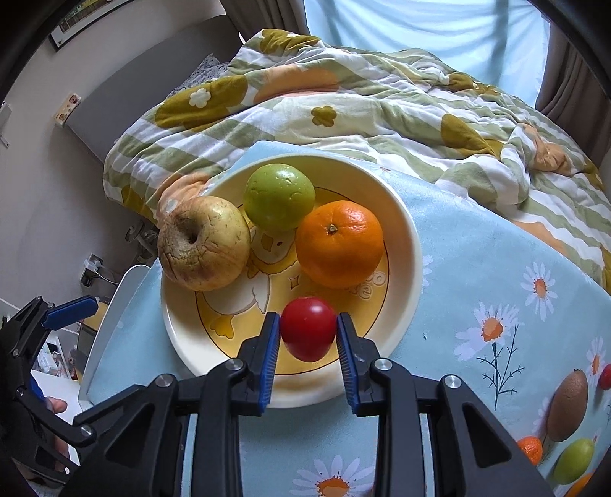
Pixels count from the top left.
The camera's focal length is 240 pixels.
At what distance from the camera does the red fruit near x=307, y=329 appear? approx. 10.9cm
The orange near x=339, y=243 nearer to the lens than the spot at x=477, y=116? yes
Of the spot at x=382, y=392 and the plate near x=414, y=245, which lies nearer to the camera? the spot at x=382, y=392
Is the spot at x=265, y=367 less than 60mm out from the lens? no
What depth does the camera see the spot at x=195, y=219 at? approx. 14.5cm
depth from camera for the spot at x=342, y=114 approx. 50.0cm
